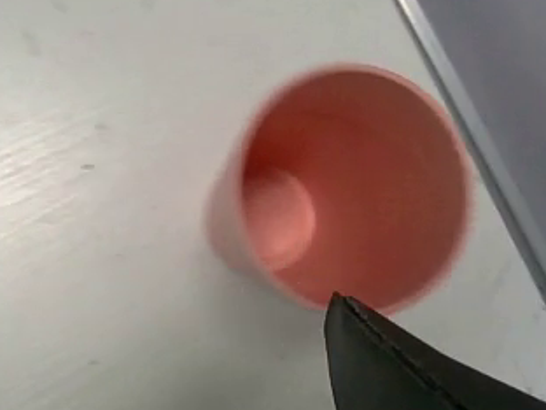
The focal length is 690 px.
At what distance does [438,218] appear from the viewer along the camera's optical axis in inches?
10.58

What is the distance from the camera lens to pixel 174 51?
35.8 cm

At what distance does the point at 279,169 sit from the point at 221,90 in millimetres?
51

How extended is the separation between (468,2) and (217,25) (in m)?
0.141

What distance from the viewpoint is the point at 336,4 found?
1.265ft

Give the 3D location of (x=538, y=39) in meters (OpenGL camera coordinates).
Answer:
(0.135, 0.085, -0.381)

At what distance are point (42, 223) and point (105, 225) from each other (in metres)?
0.031

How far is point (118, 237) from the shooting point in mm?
340

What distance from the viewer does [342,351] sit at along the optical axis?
140 mm

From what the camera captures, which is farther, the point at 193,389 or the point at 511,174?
the point at 511,174

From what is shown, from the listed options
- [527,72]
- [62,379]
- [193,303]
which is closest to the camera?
[62,379]

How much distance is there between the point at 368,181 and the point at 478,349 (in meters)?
0.133

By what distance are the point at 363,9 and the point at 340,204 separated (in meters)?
0.115

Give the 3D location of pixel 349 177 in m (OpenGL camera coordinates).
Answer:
(0.035, 0.012, -0.333)

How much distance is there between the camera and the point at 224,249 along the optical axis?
0.337m

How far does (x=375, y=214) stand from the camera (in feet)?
1.040

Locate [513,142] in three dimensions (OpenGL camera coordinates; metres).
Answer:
(0.134, 0.034, -0.410)

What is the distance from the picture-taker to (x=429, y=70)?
40.2 cm

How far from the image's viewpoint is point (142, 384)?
0.337m

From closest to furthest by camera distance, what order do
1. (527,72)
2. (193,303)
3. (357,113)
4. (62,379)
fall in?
(357,113) < (62,379) < (193,303) < (527,72)

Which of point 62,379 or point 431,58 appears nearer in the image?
point 62,379

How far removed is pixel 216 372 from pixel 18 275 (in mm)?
111

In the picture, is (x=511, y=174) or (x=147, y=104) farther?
(x=511, y=174)
